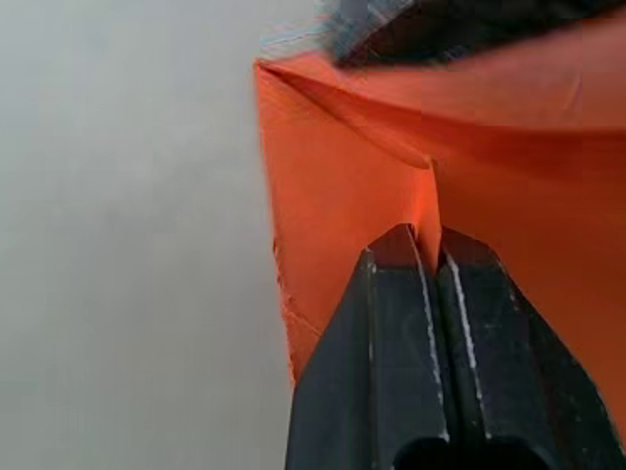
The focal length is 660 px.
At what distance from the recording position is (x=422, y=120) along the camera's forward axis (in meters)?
0.117

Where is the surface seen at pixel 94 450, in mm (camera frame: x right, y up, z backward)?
(-33, -32, -104)

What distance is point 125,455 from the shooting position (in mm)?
103

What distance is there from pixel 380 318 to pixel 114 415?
5.6 centimetres

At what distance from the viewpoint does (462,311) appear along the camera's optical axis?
0.070 meters

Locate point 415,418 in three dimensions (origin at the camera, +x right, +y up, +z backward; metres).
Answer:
(0.009, -0.016, -0.059)

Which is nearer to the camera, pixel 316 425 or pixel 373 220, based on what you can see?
pixel 316 425

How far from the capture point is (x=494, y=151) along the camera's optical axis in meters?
0.113

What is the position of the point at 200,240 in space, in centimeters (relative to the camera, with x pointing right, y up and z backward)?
(-1.9, -0.1, -11.7)

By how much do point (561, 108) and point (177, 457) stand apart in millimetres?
86

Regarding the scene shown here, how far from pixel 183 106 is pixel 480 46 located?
0.064 meters

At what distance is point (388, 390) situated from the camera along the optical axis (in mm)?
62

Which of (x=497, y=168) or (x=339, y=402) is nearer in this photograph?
(x=339, y=402)

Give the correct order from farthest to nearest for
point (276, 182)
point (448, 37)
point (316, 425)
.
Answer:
point (276, 182), point (448, 37), point (316, 425)

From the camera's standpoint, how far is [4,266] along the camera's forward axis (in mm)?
121

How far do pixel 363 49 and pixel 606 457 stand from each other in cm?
6.4

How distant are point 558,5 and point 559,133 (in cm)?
3.2

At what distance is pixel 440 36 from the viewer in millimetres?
89

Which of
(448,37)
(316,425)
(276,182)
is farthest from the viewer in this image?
(276,182)

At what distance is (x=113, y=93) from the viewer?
13.9 cm

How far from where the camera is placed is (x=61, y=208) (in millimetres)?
126

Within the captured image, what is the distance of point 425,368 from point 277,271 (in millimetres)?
48

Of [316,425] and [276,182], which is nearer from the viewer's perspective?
[316,425]
